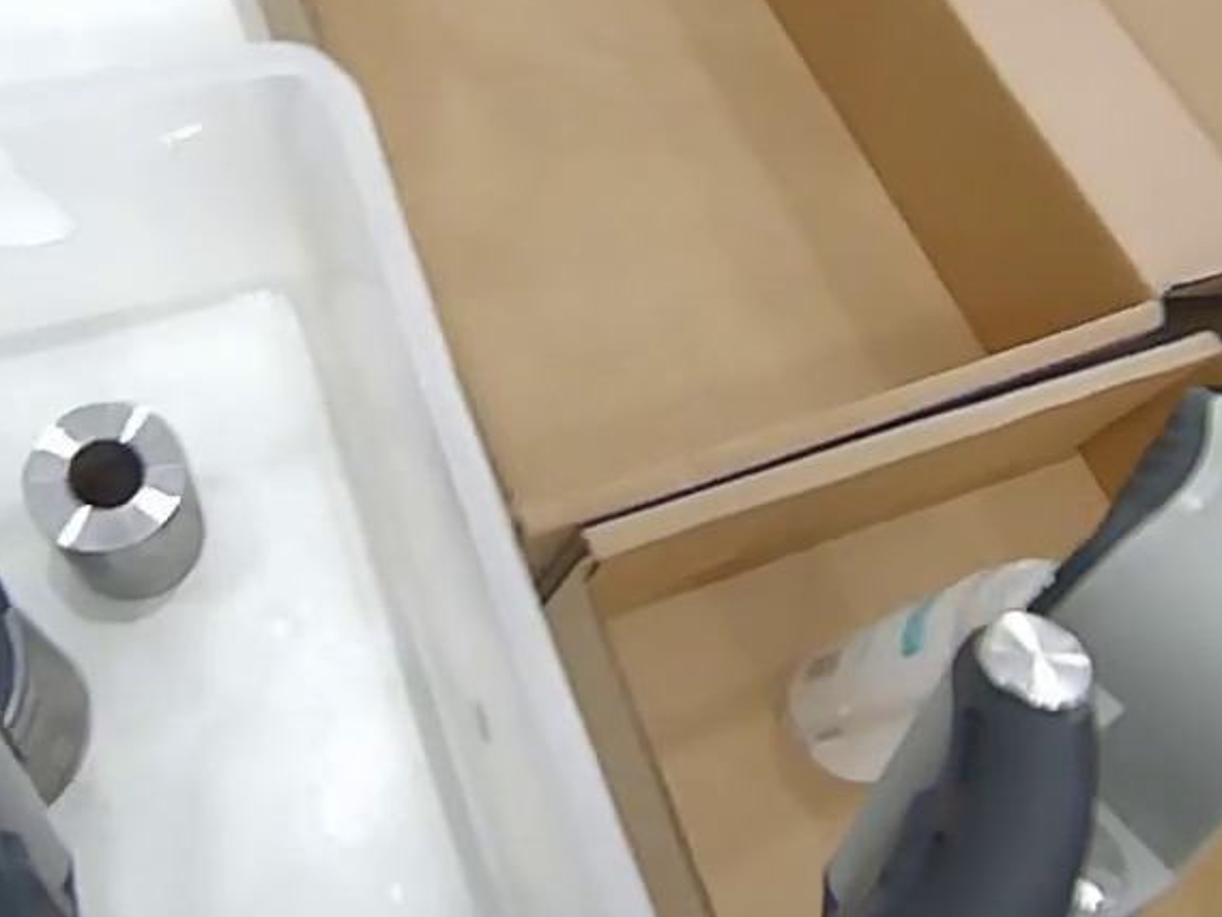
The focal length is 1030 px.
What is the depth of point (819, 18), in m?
0.400
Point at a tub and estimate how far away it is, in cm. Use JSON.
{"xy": [437, 385], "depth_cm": 21.7}
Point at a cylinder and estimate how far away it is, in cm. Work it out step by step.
Pixel: (112, 510)
Edges: (44, 538), (190, 465)
Size in pixels = √((190 - 44)² + (538 - 465)²) = 163 px
True size ≈ 3.6 cm
Distance = focal length · true size / size in pixels = 1030 · 3.6 / 163 = 22.7 cm
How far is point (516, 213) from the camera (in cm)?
35.6
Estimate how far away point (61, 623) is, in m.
0.278
